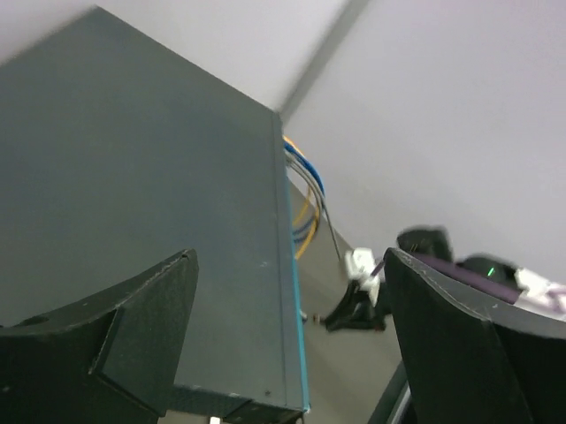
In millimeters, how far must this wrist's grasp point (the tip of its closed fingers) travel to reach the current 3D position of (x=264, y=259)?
170

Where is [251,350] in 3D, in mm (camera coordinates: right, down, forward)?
(-25, 98, 244)

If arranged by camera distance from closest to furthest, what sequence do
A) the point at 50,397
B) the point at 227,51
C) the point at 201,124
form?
the point at 50,397 → the point at 201,124 → the point at 227,51

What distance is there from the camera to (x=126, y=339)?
0.088 metres

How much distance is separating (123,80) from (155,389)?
35.8 cm

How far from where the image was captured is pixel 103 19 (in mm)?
436

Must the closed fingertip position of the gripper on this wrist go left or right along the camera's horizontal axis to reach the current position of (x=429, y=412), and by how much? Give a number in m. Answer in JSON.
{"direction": "right", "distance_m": 0.041}

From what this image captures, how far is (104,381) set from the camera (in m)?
0.078

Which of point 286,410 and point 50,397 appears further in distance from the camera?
point 286,410

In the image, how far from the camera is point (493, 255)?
81.1 centimetres

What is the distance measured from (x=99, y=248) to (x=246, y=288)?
4.39 inches

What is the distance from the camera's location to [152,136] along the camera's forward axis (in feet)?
1.104

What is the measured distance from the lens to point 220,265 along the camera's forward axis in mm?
279

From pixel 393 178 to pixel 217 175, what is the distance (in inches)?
25.46

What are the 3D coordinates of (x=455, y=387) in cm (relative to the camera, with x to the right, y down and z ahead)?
(4.1, 4.3, 8.4)

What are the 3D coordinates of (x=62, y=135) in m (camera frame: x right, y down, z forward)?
(-0.178, -0.061, 0.270)

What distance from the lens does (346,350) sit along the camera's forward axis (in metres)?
0.707

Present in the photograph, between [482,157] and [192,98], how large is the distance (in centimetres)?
65.5

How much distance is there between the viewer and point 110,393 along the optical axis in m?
0.080

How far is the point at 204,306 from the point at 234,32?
0.594m

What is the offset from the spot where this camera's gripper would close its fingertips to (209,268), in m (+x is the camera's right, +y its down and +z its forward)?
(-0.062, 0.025, 0.121)

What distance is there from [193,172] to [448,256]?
370 millimetres

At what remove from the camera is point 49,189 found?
232 millimetres

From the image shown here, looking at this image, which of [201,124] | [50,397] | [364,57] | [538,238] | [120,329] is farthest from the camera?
[364,57]

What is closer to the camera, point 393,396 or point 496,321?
point 496,321

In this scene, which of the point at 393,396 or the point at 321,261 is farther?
the point at 321,261

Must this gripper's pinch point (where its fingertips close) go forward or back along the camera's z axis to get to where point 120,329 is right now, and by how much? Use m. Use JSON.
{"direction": "back", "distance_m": 0.065}
